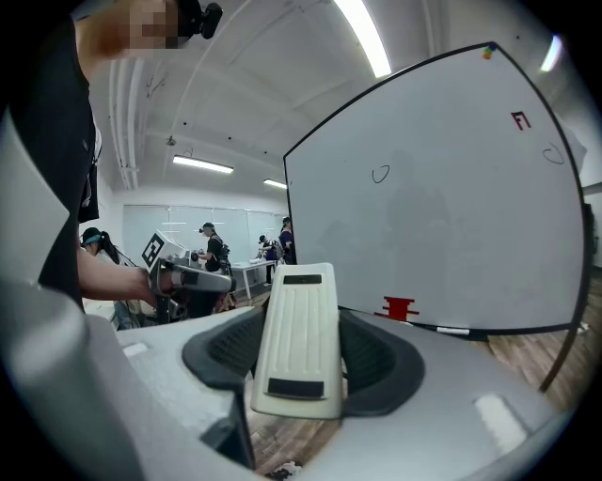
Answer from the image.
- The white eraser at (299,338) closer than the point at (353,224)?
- yes
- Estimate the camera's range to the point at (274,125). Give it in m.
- I'd say 2.830 m.
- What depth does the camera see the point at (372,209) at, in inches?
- Its depth is about 20.0 in.
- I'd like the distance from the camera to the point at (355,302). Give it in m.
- It's 0.581 m away.
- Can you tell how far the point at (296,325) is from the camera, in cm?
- The camera is 8.7 cm from the point at (296,325).
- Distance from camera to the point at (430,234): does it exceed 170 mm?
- yes
